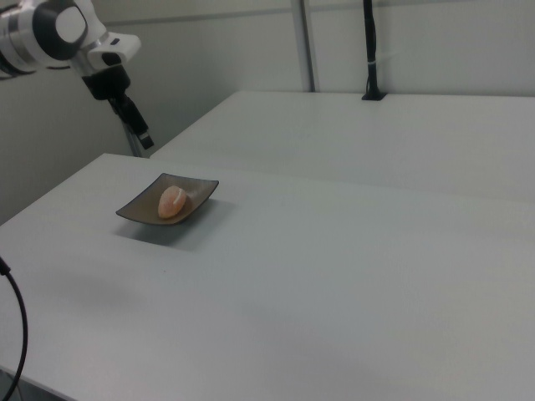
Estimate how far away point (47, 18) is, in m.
0.753
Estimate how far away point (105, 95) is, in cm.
92.2
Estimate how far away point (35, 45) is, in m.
0.755
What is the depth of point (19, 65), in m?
0.790
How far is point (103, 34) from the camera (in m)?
0.882
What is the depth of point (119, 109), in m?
0.959
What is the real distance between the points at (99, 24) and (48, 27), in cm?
13.7
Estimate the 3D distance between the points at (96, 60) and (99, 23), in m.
0.067
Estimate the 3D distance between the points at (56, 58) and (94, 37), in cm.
10.6
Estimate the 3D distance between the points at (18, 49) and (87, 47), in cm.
12.2
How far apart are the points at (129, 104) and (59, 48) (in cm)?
17.1
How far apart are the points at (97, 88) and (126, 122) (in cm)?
8.1
